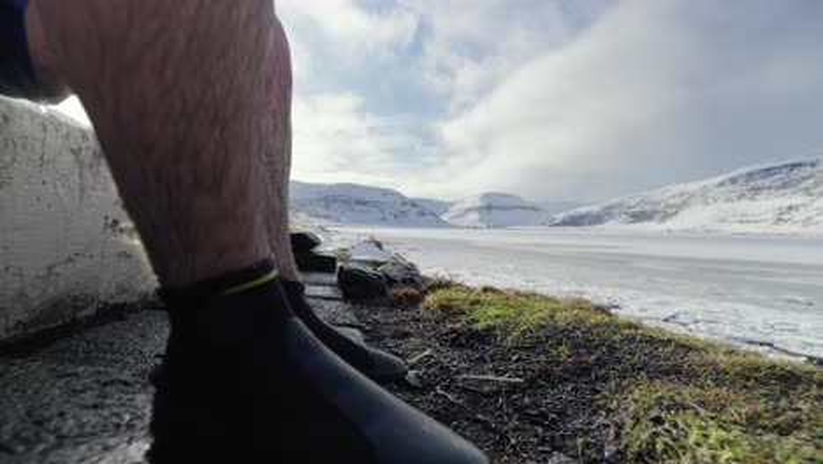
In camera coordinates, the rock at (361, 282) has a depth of 3.14 m.
